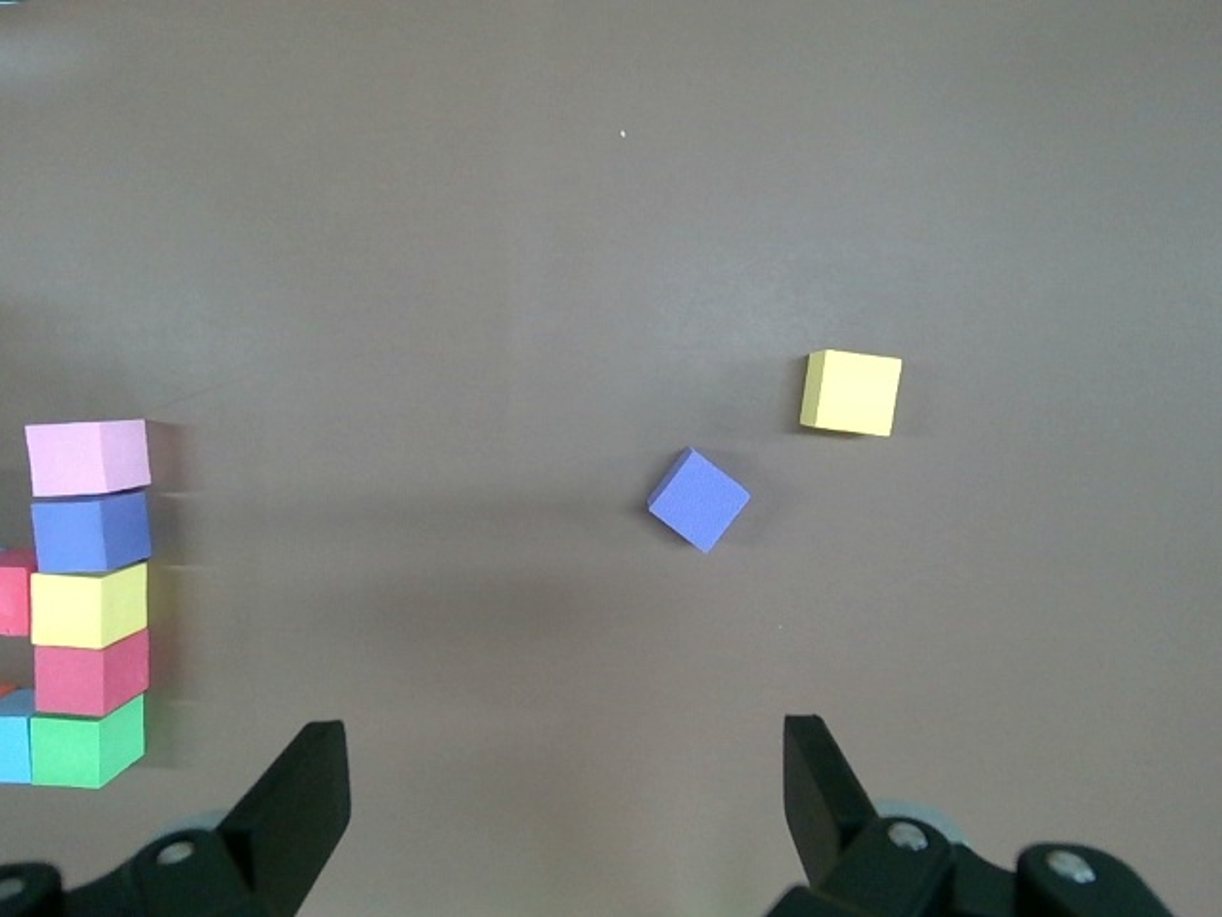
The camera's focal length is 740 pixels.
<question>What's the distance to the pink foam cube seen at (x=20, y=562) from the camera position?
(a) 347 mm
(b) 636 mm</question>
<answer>b</answer>
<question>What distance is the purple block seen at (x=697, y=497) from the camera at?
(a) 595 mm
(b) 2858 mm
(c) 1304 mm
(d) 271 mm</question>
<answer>a</answer>
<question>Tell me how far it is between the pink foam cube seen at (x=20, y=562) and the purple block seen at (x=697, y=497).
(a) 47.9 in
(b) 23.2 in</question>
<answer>b</answer>
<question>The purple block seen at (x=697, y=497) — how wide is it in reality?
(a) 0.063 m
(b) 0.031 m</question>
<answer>a</answer>
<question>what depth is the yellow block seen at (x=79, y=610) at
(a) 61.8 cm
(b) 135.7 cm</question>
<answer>a</answer>
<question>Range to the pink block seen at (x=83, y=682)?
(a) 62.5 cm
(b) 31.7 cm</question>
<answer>a</answer>
